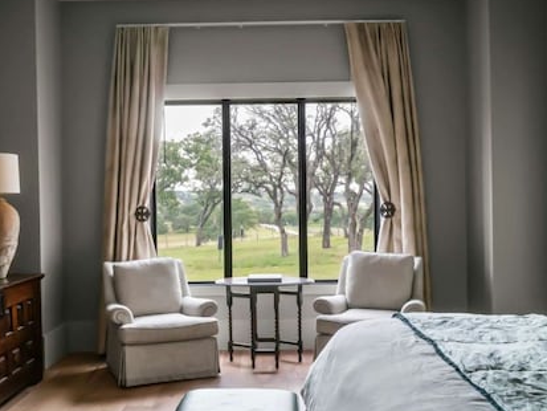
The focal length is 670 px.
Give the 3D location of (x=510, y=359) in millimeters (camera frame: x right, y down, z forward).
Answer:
(687, 448, 1969)

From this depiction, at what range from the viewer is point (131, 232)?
18.2 feet

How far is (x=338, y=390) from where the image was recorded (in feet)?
7.23

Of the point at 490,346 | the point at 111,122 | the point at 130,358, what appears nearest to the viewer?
the point at 490,346

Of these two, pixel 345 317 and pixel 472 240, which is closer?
pixel 345 317

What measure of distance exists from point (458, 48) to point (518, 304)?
7.05 feet

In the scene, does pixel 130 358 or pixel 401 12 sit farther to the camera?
pixel 401 12

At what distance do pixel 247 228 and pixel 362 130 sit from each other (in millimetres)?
1288

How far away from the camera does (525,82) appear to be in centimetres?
513

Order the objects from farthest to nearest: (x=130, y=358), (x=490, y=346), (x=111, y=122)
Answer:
(x=111, y=122), (x=130, y=358), (x=490, y=346)

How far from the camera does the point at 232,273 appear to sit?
19.2 ft

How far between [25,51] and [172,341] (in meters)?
2.42

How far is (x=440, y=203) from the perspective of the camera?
5708 millimetres

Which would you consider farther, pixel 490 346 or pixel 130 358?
pixel 130 358

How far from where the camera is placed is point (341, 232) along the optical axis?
5.86 metres

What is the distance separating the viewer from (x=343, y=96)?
5711mm

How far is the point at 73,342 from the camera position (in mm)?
5641

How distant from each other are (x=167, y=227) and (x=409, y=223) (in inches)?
80.9

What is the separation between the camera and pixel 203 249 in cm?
582

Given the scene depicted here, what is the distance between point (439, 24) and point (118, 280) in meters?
3.35

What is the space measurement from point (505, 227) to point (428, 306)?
0.94 m

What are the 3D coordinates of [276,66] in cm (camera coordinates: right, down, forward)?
(2, -116, 568)

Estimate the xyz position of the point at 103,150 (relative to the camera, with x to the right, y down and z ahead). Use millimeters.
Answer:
(-1427, -462, 5643)
